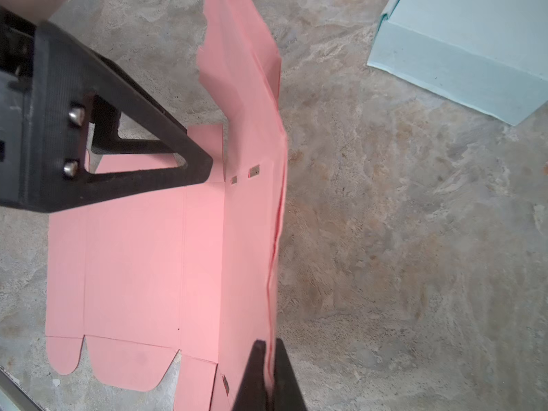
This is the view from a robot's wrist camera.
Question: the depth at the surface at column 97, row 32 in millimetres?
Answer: 315

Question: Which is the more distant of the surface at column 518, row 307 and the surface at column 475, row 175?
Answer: surface at column 475, row 175

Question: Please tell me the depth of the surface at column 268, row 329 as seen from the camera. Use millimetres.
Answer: 83

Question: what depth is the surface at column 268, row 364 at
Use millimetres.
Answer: 75

